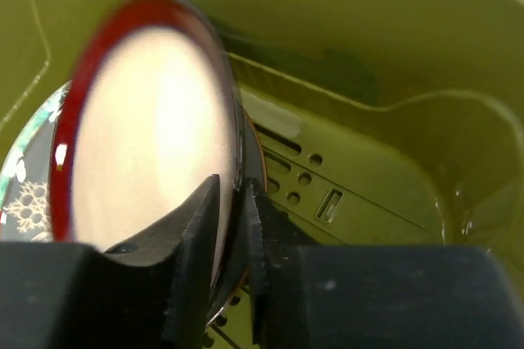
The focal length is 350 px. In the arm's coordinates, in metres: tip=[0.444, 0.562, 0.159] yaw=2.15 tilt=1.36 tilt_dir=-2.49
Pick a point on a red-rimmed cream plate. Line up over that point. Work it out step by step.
Red-rimmed cream plate: at (148, 133)
Spot straight below the gripper: (231, 186)
Error right in the picture: about -0.059 m
Error up in the picture: about 0.043 m
Picture right, in the arm's axes = (cos(yaw), sin(yaw)) = (cos(2.15), sin(2.15)) = (-0.547, 0.837)
Picture up, in the arm's axes = (-sin(yaw), cos(yaw)) = (-0.837, -0.547)
Move = error right * picture right + error up * picture up = -0.059 * (-0.547, 0.837) + 0.043 * (-0.837, -0.547) = (-0.004, -0.073) m
New position = tip + move = (0.444, 0.562) + (-0.004, -0.073) = (0.440, 0.489) m
Distance to move = sqrt((-0.004)^2 + (-0.073)^2) = 0.073 m
Lined up already (within 0.02 m)? 0.073 >= 0.02, so no
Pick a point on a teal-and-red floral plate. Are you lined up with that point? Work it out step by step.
Teal-and-red floral plate: at (21, 191)
Spot straight below the gripper: (231, 186)
Error right in the picture: about -0.208 m
Error up in the picture: about 0.039 m
Picture right, in the arm's axes = (cos(yaw), sin(yaw)) = (cos(2.15), sin(2.15)) = (-0.547, 0.837)
Picture up, in the arm's axes = (-sin(yaw), cos(yaw)) = (-0.837, -0.547)
Move = error right * picture right + error up * picture up = -0.208 * (-0.547, 0.837) + 0.039 * (-0.837, -0.547) = (0.081, -0.195) m
New position = tip + move = (0.444, 0.562) + (0.081, -0.195) = (0.525, 0.367) m
Distance to move = sqrt(0.081^2 + (-0.195)^2) = 0.211 m
Lined up (within 0.02 m)? 0.211 >= 0.02, so no
